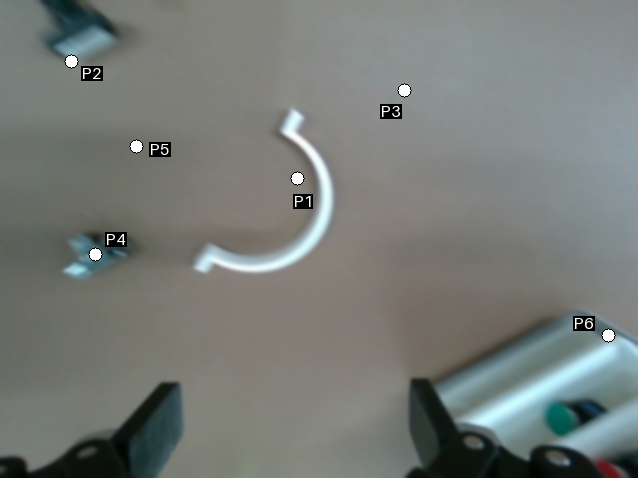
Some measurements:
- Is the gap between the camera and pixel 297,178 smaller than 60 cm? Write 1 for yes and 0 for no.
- 1
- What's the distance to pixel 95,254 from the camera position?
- Roughly 38.7 cm from the viewpoint.
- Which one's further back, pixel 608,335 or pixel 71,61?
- That's pixel 608,335.
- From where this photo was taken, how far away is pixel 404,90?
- Maybe 40.5 cm.
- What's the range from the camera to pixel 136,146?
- About 37.5 cm.
